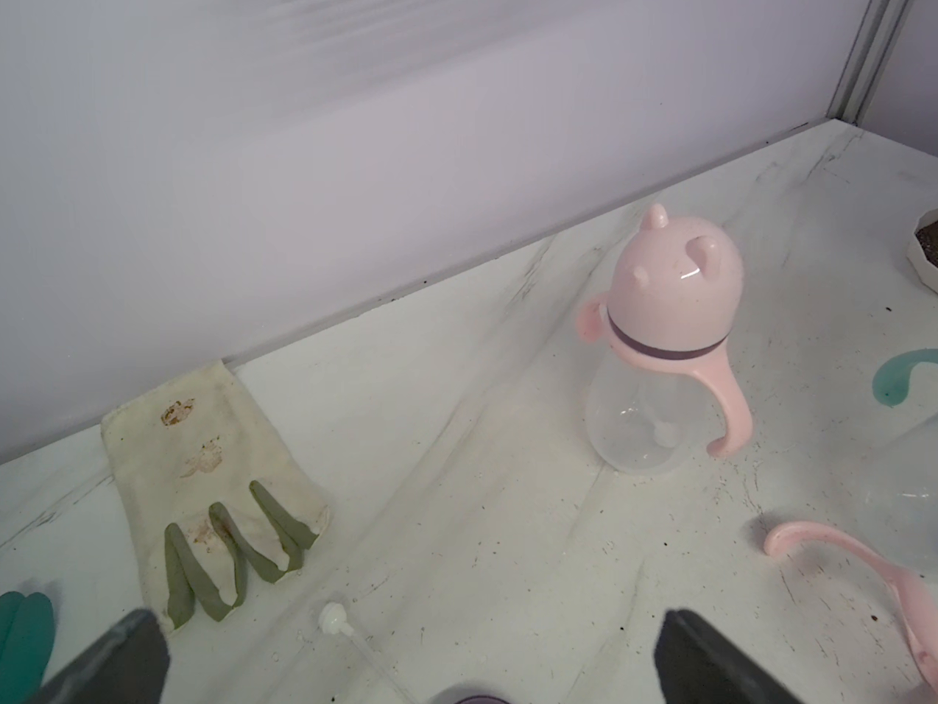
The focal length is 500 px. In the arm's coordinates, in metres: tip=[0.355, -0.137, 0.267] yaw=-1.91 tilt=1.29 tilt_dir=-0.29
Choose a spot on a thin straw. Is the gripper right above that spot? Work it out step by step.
Thin straw: at (333, 616)
Going straight down, the gripper lands: below the image
Offset right in the image: about -0.097 m
Offset up in the image: about 0.096 m
Image right, in the arm's axes = (cos(yaw), sin(yaw)) = (cos(-1.91), sin(-1.91)) = (-0.333, -0.943)
Image up, in the arm's axes = (-sin(yaw), cos(yaw)) = (0.943, -0.333)
Move = offset right * image right + offset up * image up = -0.097 * (-0.333, -0.943) + 0.096 * (0.943, -0.333) = (0.123, 0.060) m
Goal = tip + move = (0.355, -0.137) + (0.123, 0.060) = (0.478, -0.077) m
Distance to move = sqrt(0.123^2 + 0.060^2) = 0.137 m
Lined up (within 0.02 m)? 0.137 >= 0.02, so no
